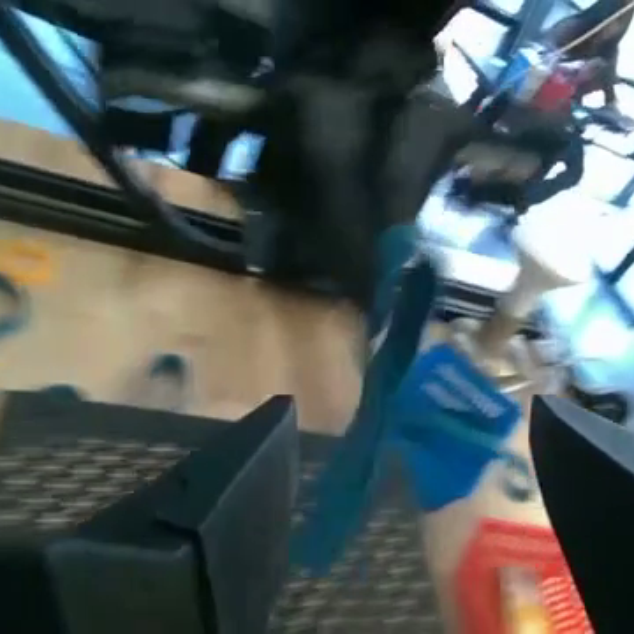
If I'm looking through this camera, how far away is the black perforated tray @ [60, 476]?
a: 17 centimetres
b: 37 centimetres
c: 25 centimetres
c
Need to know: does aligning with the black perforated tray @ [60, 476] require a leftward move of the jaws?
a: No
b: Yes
b
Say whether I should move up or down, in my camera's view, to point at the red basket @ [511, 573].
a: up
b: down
b
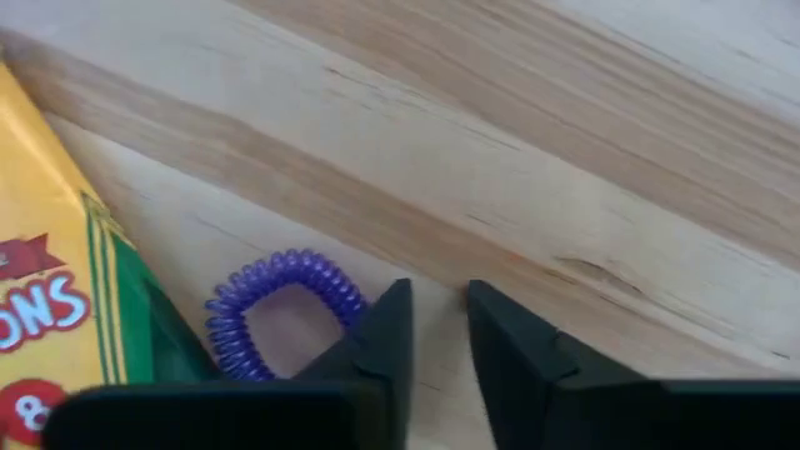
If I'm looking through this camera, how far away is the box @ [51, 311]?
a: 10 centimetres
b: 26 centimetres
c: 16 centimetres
a
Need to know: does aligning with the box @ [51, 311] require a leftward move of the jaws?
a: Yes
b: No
a
